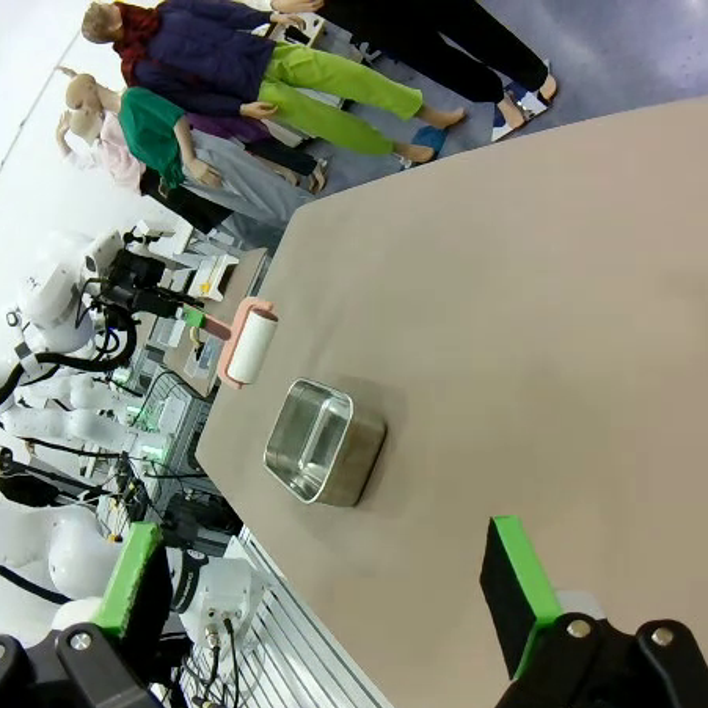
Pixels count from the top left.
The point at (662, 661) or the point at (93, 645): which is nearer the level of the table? point at (662, 661)
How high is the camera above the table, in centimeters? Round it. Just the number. 35
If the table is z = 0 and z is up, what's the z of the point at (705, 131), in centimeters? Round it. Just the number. 0
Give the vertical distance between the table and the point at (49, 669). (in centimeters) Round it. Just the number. 33
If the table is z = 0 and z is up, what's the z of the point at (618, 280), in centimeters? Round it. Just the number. 0
